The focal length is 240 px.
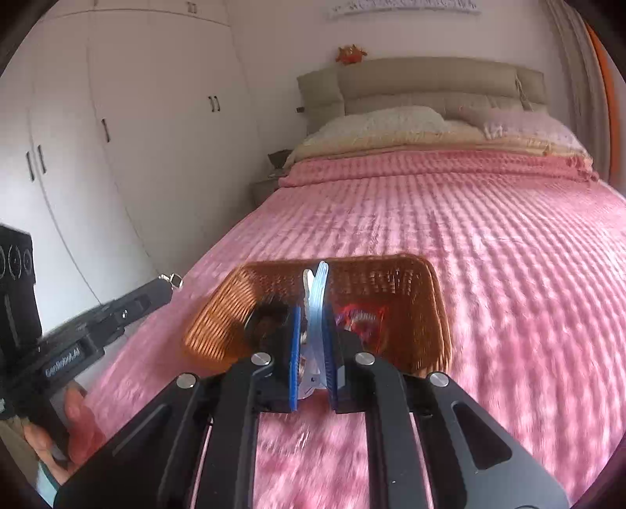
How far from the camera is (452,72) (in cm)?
101.5

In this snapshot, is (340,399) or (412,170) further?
(412,170)

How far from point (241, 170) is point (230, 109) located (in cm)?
49.0

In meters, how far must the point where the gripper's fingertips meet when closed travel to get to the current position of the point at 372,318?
0.147

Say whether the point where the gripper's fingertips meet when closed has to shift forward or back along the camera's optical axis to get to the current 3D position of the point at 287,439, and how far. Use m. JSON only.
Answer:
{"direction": "forward", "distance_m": 0.055}

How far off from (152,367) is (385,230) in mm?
498

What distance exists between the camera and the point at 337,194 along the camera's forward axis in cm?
73.9

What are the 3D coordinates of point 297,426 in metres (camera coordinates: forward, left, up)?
(0.196, 0.015, -0.171)

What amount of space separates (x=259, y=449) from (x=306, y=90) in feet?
5.969

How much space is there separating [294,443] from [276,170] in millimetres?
1960

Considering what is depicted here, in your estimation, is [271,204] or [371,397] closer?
[371,397]

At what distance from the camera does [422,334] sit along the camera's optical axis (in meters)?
0.219

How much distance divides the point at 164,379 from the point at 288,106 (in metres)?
1.915

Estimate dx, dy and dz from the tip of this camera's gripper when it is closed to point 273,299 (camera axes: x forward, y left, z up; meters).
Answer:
(0.154, 0.047, -0.017)

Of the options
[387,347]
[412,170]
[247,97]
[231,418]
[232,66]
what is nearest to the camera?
[231,418]

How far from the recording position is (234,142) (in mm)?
1570

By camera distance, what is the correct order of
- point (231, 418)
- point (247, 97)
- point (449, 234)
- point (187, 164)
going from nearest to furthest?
point (231, 418), point (449, 234), point (187, 164), point (247, 97)

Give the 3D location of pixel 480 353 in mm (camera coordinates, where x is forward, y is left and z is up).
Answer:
(204, -187, -110)

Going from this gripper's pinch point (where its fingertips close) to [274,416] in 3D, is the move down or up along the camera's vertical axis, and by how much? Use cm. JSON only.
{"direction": "down", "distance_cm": 13.2}

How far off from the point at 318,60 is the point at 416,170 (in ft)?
4.256

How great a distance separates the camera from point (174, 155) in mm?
1105

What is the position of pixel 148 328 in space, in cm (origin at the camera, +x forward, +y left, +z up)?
(37.0, 31.5, -14.2)

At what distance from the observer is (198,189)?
4.242 feet

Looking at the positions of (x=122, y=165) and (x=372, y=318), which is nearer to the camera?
(x=372, y=318)

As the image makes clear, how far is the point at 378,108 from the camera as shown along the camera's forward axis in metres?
1.280

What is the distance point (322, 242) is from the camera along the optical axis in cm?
49.3

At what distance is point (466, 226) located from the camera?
41.8 centimetres
